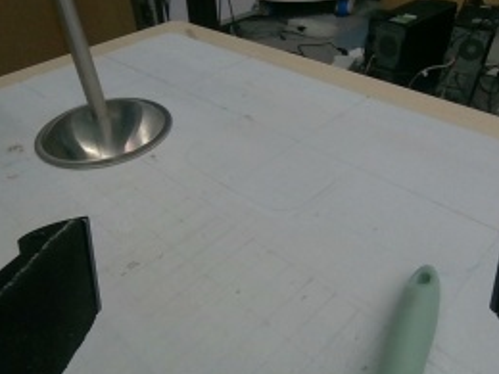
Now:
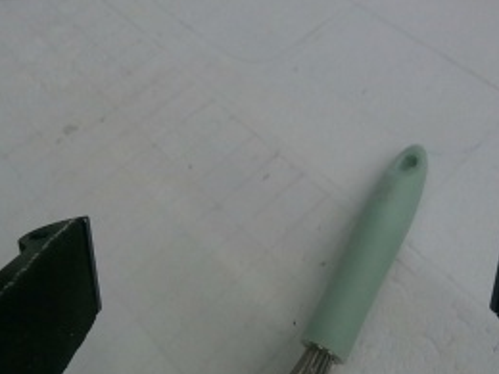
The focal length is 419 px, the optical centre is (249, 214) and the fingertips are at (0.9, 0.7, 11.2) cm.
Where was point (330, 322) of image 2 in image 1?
out of view
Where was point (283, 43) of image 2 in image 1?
[304, 196]
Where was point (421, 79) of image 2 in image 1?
[419, 218]
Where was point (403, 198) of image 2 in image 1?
[426, 304]
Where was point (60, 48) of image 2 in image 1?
[123, 204]
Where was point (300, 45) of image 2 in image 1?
[318, 197]
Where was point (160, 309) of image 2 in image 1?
out of view
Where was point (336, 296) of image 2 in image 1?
out of view
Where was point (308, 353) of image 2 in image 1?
out of view
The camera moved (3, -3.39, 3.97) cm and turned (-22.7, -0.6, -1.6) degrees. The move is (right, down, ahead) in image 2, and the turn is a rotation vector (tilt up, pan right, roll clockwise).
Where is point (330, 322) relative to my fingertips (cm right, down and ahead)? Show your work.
Match in image 1: out of view, so can't triangulate
Estimated depth: about 17.5 cm
Right of the camera = (x - centre x) * depth / focal length = (330 - 249) * 17.5 / 419 = 3.4 cm
Down from the camera = (y - centre y) * depth / focal length = (322 - 214) * 17.5 / 419 = 4.5 cm
Offset = (right, down, depth) - fingertips = (3.4, 4.5, 17.5) - (0.9, 0.7, 11.2) = (2.5, 3.8, 6.3) cm
Between the fingers? no
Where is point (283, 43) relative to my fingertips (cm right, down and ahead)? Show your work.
Match in image 1: (304, 196)
Lens distortion: small
Corrected for the turn = (304, 196) rotated by (22.7, 0.6, 1.6) degrees = (317, 19)
Disparity in x = 317 - 283 = 34 px
Pixels from centre = 317 - 249 = 68 px
Depth = (focal length * move right - pixels from centre * move ahead) / disparity = (419 * 3 - 68 * 3.97) / 34 = (1257 - 269.96) / 34 = 987.04 / 34 = 29.0 cm
Right of the camera = (x - centre x) * depth / focal length = (283 - 249) * 29.0 / 419 = 2.4 cm
Down from the camera = (y - centre y) * depth / focal length = (43 - 214) * 29.0 / 419 = -11.8 cm
Offset = (right, down, depth) - fingertips = (2.4, -11.8, 29.0) - (0.9, 0.7, 11.2) = (1.5, -12.5, 17.8) cm
Between the fingers? no
